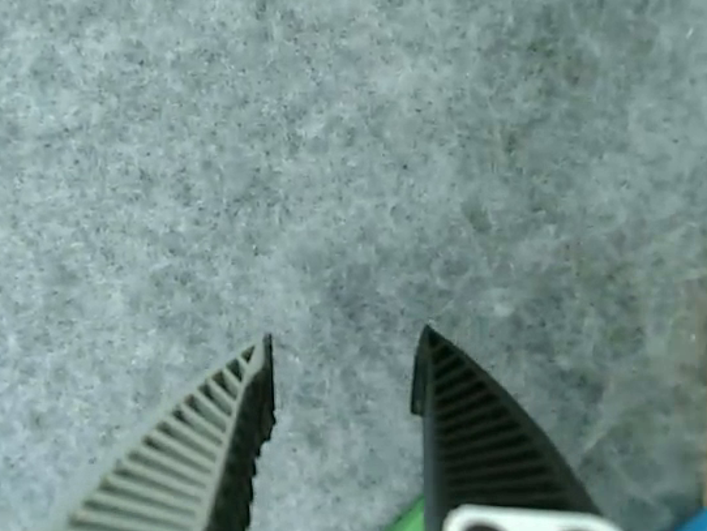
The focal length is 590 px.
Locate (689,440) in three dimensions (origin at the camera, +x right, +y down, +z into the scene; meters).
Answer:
(0.088, 0.046, 0.160)

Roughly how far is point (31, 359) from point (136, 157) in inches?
2.34

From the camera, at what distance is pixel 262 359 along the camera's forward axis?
0.372 ft

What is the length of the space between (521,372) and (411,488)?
0.04m

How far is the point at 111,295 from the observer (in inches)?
5.97

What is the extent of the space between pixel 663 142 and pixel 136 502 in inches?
5.69

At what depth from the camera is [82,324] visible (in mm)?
152

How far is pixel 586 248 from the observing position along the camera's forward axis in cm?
15.4

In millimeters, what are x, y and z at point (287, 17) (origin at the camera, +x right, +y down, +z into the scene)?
(-16, -62, 148)

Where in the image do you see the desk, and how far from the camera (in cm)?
[315,119], 15.4 cm

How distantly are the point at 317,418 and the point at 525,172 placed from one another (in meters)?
0.08

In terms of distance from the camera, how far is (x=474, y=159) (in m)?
0.15

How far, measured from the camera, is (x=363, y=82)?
0.15 metres

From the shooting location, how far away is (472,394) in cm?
10.7

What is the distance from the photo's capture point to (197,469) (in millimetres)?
88
